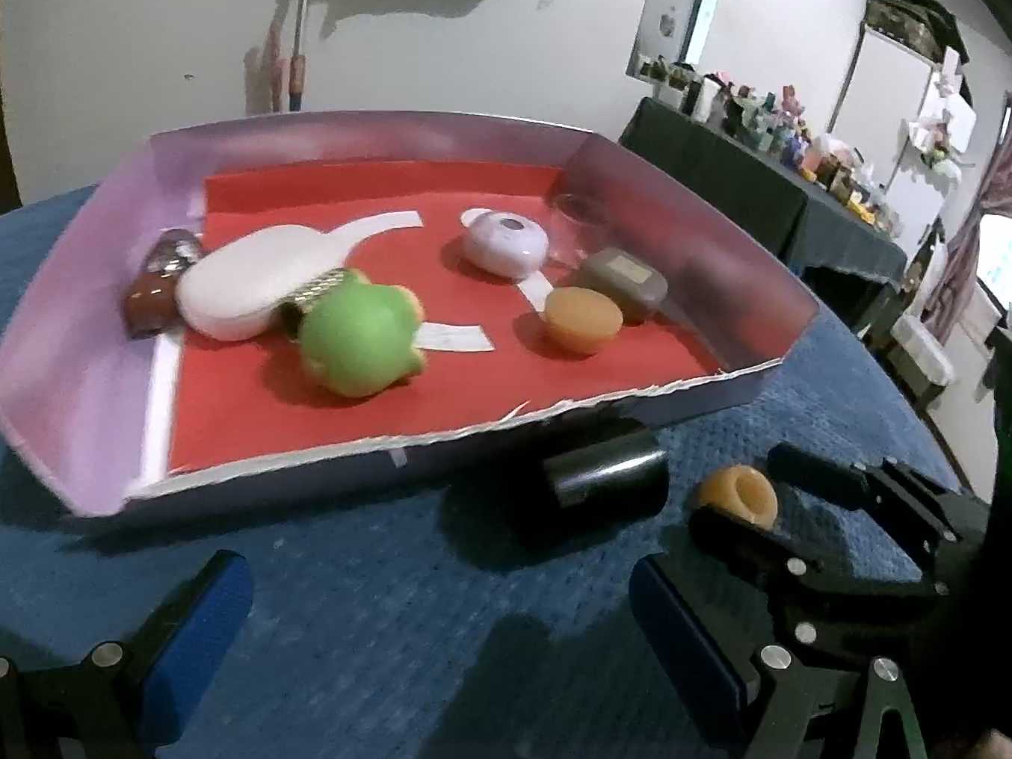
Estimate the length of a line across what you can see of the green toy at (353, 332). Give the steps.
True size ≈ 4.5 cm
Edge pixels: (299, 350), (422, 311)
Size in the image = √((422 - 299)² + (350 - 311)²) = 129 px
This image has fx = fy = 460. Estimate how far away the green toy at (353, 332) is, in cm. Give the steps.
Distance from the camera = focal length · true size / size in the image = 460 · 4.5 / 129 = 16.0 cm
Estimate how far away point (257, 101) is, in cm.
86.0
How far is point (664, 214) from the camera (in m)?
0.245
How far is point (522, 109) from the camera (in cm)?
107.1
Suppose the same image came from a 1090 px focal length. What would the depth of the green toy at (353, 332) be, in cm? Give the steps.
Distance from the camera = focal length · true size / size in the image = 1090 · 4.5 / 129 = 38.0 cm
